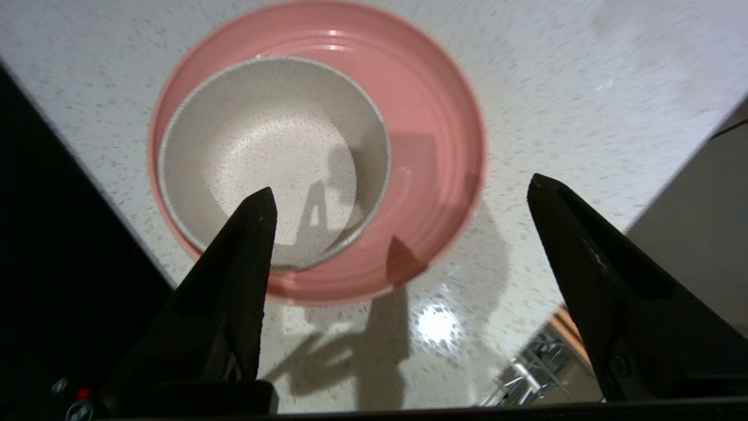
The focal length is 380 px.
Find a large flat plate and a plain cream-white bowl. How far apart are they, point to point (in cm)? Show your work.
Large flat plate: at (432, 145), depth: about 25.3 cm
Plain cream-white bowl: at (274, 158), depth: about 25.0 cm
Offset across the image: about 10.4 cm
Depth offset = 25.3 - 25.0 = 0.3 cm
Straight-line distance = sqrt(offset across the image^2 + depth offset^2) = sqrt(10.4^2 + 0.3^2) = 10.4 cm
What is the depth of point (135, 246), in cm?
23.0
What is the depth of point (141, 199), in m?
0.241
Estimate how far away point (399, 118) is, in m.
0.259
